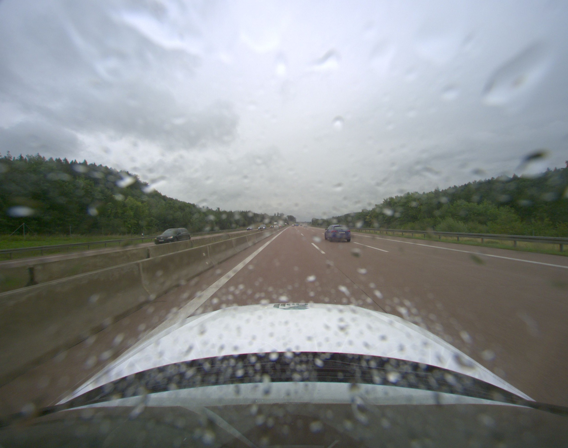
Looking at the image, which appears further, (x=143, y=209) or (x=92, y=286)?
(x=143, y=209)

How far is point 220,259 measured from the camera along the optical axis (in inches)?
345

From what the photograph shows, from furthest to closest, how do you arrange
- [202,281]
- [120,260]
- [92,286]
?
1. [120,260]
2. [202,281]
3. [92,286]

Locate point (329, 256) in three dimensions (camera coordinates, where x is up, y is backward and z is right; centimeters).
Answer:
(-154, -979, 191)

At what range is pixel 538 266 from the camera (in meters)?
7.10

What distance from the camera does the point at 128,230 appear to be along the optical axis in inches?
1917

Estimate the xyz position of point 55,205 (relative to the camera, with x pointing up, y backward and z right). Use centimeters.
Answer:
(247, -3009, -3286)

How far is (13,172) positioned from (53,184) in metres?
3.71

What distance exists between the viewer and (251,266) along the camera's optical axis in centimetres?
768

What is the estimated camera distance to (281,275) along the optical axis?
630 cm

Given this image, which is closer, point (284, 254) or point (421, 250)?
point (284, 254)

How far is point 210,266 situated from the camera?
24.7ft

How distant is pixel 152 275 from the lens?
15.4 ft

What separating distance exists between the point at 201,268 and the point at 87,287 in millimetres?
3744

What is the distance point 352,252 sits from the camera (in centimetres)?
1118

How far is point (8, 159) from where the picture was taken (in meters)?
26.8

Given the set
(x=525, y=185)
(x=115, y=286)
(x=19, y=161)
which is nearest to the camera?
(x=115, y=286)

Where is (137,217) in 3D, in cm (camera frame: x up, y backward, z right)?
(128, -4878, -3465)

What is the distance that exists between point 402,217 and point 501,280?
75112 millimetres

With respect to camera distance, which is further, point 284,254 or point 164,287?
point 284,254

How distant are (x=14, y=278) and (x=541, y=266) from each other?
14.0 meters

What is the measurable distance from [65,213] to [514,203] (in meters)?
86.3

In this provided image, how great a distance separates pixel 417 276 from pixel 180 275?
254 inches
